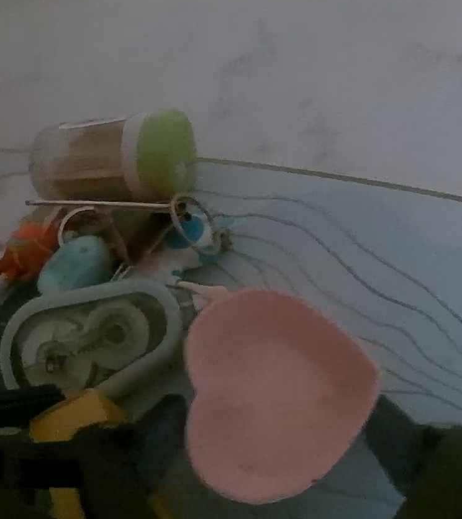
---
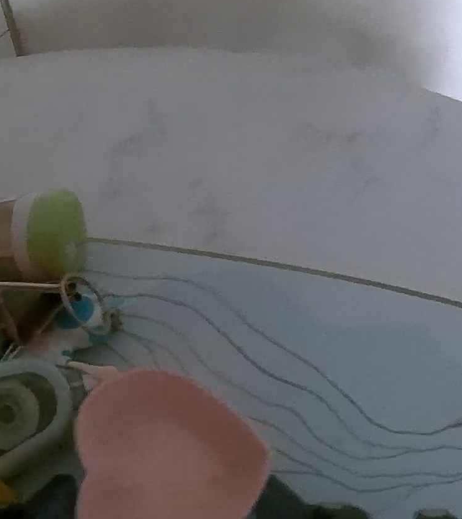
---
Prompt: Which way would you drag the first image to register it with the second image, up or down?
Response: down

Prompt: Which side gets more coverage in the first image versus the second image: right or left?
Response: left

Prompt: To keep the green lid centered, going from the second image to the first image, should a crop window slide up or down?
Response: up

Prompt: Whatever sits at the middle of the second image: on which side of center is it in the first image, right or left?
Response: right

